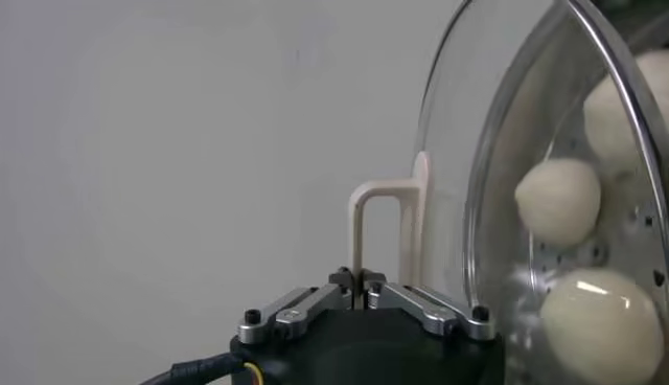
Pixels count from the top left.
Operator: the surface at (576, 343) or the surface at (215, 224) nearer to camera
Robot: surface at (576, 343)
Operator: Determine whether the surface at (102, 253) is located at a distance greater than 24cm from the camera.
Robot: yes
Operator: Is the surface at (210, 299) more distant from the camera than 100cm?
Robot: no
